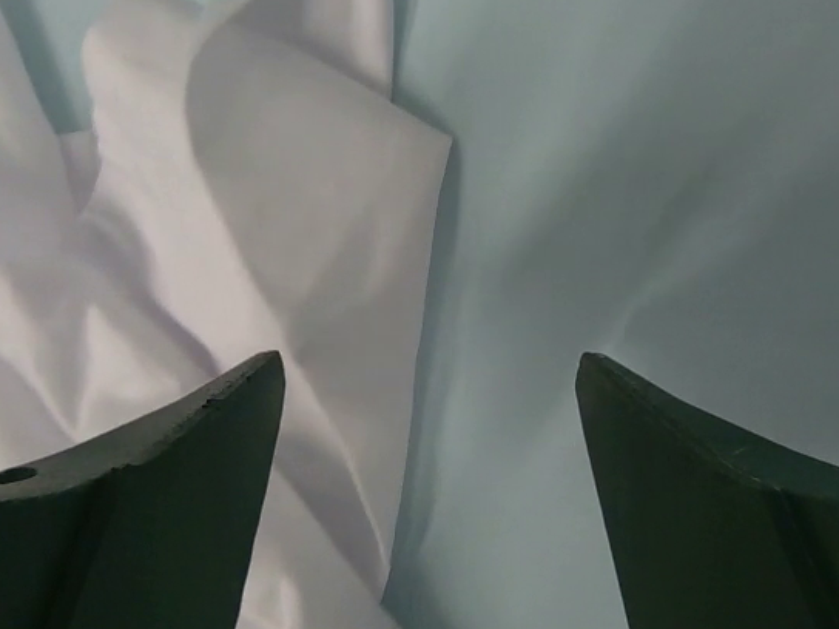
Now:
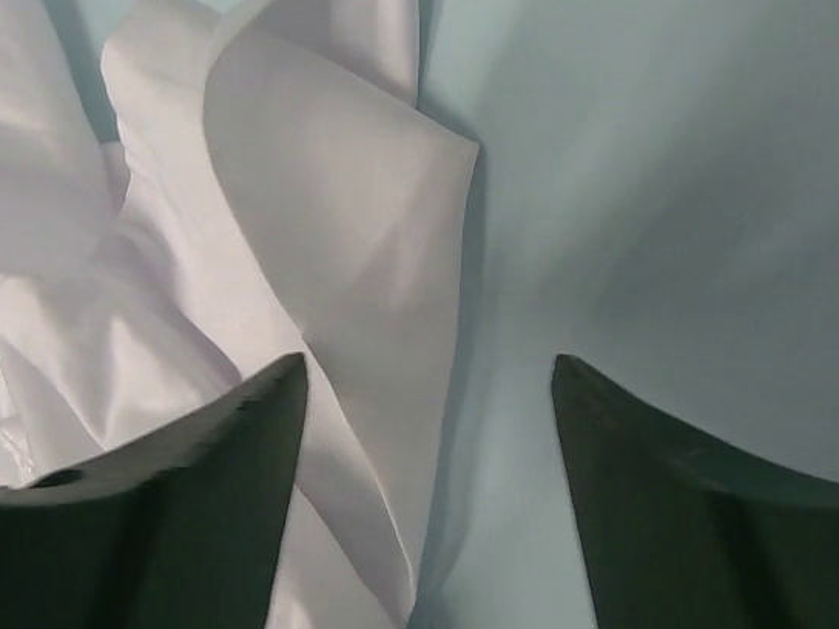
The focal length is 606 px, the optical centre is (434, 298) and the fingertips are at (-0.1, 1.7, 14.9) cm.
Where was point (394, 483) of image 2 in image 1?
[365, 461]
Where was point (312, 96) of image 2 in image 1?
[295, 87]
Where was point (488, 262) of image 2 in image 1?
[459, 248]
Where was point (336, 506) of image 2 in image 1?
[314, 484]
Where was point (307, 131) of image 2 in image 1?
[287, 122]
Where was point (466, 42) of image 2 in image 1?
[439, 38]
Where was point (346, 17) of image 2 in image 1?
[321, 13]
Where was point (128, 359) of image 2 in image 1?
[104, 348]
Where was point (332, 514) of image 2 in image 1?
[310, 492]
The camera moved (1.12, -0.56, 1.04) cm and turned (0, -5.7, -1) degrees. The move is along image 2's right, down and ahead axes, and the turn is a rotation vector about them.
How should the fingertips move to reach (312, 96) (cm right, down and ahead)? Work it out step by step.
In image 1: (295, 87)
Lens distortion: small
Corrected for the turn = (295, 87) rotated by (0, 5.7, 1) degrees = (361, 89)
Shift in x = 361 - 312 = 49 px
Pixels from centre = 361 - 434 = -73 px
Depth = (focal length × move right - pixels from centre × move ahead) / shift = (606 × 1.12 - (-73) × 1.04) / 49 = (678.72 - (-75.92)) / 49 = 754.64 / 49 = 15.4 cm
Right of the camera = (x - centre x) × depth / focal length = (312 - 434) × 15.4 / 606 = -3.1 cm
Down from the camera = (y - centre y) × depth / focal length = (96 - 298) × 15.4 / 606 = -5.1 cm
Offset = (right, down, depth) - fingertips = (-3.1, -5.1, 15.4) - (-0.1, 1.7, 14.9) = (-3.0, -6.8, 0.5) cm
Is that point where the fingertips would close? no
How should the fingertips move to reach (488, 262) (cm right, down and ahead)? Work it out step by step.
In image 1: (459, 248)
Lens distortion: small
Corrected for the turn = (459, 248) rotated by (0, 5.7, 1) degrees = (521, 249)
Shift in x = 521 - 488 = 33 px
Pixels from centre = 521 - 434 = 87 px
Depth = (focal length × move right - pixels from centre × move ahead) / shift = (606 × 1.12 - 87 × 1.04) / 33 = (678.72 - 90.48) / 33 = 588.24 / 33 = 17.8 cm
Right of the camera = (x - centre x) × depth / focal length = (488 - 434) × 17.8 / 606 = 1.6 cm
Down from the camera = (y - centre y) × depth / focal length = (262 - 298) × 17.8 / 606 = -1.1 cm
Offset = (right, down, depth) - fingertips = (1.6, -1.1, 17.8) - (-0.1, 1.7, 14.9) = (1.7, -2.8, 2.9) cm
Is that point where the fingertips would close? no
